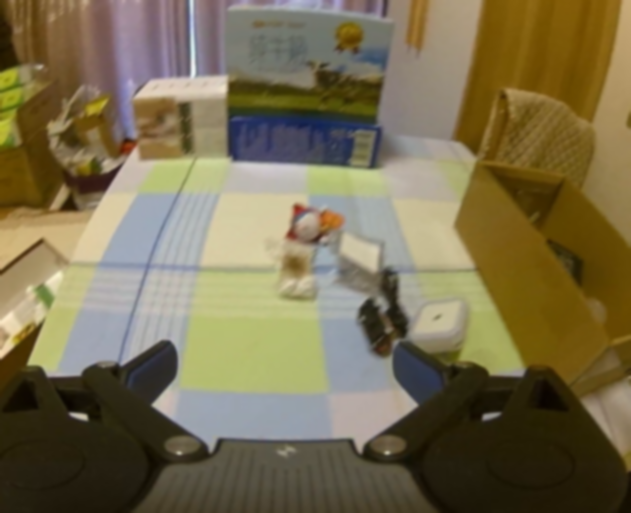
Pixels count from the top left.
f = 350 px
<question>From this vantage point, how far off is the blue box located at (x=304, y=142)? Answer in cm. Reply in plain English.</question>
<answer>Roughly 62.8 centimeters.</answer>
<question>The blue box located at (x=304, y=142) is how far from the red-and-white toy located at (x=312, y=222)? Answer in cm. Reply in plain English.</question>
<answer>They're about 22.7 centimeters apart.</answer>
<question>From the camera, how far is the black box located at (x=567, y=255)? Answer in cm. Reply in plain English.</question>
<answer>47.2 centimeters or so.</answer>
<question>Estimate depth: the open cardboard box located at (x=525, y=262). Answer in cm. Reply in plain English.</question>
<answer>The depth is 37.5 centimeters.</answer>
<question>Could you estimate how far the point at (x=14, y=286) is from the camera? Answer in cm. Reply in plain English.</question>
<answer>That's 59.7 centimeters.</answer>
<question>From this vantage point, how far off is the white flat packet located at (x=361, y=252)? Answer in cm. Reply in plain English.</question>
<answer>44.7 centimeters or so.</answer>
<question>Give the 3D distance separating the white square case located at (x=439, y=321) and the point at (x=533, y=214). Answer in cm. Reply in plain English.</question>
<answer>I'd say 36.4 centimeters.</answer>
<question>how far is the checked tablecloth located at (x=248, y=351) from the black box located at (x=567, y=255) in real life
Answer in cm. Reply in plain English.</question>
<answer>About 51.5 centimeters apart.</answer>
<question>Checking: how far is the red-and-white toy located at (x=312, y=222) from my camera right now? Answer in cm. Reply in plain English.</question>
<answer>It's roughly 47.3 centimeters from the lens.</answer>
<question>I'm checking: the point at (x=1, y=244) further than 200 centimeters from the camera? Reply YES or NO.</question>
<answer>NO</answer>
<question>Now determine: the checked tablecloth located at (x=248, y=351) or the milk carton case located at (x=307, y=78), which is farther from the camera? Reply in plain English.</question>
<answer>The milk carton case is the farther one.</answer>
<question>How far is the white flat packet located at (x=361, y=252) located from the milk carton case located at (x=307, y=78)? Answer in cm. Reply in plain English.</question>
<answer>I get 32.3 centimeters.</answer>
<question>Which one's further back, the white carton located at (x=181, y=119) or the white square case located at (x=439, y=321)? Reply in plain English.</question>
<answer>Probably the white carton.</answer>
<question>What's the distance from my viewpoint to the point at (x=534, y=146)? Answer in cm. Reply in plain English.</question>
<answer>The camera is 79.6 centimeters from the point at (x=534, y=146).</answer>
